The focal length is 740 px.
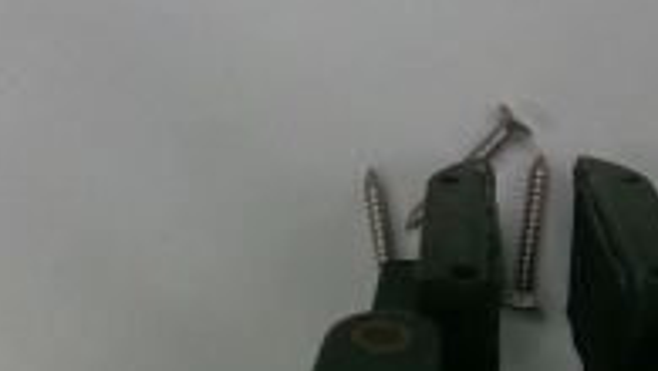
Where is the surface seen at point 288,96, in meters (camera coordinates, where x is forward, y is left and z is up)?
(0.123, 0.006, 0.015)

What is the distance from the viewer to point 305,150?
121mm

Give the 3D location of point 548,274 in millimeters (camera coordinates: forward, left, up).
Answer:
(109, -34, -14)

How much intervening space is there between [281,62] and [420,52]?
0.075 feet

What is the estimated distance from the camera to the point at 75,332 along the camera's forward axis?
0.418ft

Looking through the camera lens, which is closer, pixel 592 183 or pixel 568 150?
pixel 592 183

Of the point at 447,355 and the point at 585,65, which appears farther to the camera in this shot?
the point at 585,65

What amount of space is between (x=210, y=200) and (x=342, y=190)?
22 mm

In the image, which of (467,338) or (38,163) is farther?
(38,163)

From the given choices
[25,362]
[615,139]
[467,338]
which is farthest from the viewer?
[25,362]

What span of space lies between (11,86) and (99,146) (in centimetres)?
1.9

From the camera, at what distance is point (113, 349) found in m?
0.12

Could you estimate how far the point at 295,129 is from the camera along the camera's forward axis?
0.12m

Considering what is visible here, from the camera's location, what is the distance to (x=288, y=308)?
0.12 m

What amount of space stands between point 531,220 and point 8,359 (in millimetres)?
87

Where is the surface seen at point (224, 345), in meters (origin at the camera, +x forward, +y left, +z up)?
(0.121, 0.016, -0.025)

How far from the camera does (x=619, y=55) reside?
110mm

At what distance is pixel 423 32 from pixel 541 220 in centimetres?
3.6

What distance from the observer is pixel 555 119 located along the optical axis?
0.11m

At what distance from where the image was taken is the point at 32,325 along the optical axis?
129 mm

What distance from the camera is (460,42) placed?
11.6 centimetres

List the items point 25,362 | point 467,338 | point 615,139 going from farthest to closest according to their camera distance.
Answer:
point 25,362 → point 615,139 → point 467,338

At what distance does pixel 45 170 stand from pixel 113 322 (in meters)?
0.03
